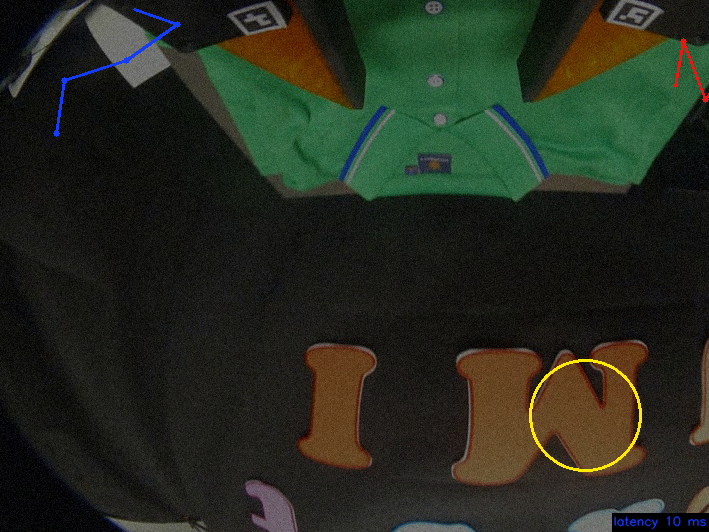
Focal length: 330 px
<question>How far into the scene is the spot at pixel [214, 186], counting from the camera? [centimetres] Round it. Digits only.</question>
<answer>97</answer>
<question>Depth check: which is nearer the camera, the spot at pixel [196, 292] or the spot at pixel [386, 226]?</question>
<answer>spot at pixel [386, 226]</answer>
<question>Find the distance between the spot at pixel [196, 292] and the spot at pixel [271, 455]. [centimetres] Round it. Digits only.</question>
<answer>52</answer>
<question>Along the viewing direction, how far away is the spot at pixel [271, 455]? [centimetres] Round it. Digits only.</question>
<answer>63</answer>
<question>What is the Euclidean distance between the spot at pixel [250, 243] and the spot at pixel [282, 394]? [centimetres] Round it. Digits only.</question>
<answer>43</answer>
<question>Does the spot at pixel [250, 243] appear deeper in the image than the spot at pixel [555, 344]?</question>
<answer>yes</answer>
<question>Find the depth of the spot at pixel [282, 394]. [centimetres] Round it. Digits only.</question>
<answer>67</answer>
